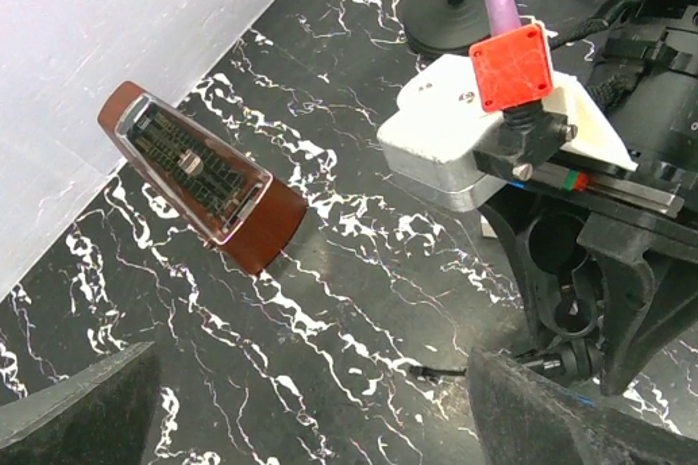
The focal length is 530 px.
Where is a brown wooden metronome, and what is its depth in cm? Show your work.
Location: (246, 214)
Edges: (173, 205), (220, 139)
Span in pixels = √((220 - 173)² + (205 - 139)²) = 81 px
Real span ≈ 6.5 cm
Distance = focal length · real span / span in pixels = 530 · 6.5 / 81 = 42.5 cm
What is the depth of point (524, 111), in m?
0.153
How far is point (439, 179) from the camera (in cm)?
16.6
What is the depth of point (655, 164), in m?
0.180
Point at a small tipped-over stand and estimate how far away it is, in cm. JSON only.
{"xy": [444, 18], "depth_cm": 51.4}
